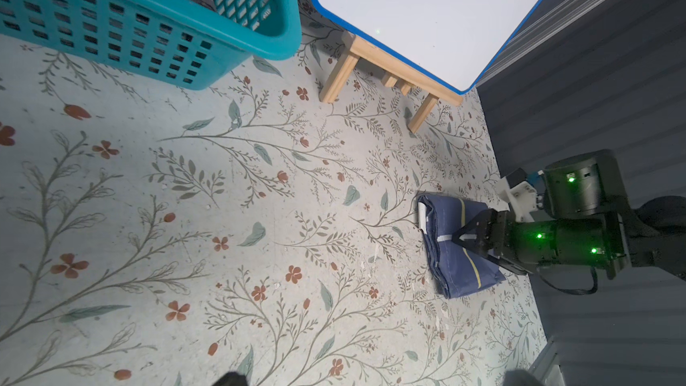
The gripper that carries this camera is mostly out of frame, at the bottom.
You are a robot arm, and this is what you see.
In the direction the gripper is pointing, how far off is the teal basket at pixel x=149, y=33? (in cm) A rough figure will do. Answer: About 13 cm along the axis.
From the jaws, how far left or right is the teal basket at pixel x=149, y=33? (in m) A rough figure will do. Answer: Approximately 0.13 m left.
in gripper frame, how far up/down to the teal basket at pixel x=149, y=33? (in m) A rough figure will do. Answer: It's 0.11 m up in the gripper's frame.
